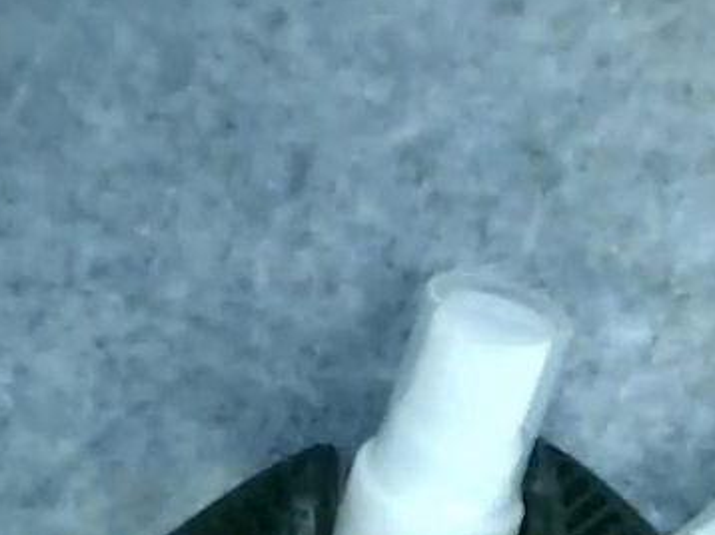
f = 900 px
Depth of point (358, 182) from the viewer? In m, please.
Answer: The scene depth at point (358, 182) is 0.107 m.
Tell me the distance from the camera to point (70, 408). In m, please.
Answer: Point (70, 408) has a depth from the camera of 0.121 m.
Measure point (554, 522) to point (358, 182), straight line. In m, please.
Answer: Point (358, 182) lies at a distance from point (554, 522) of about 0.046 m.
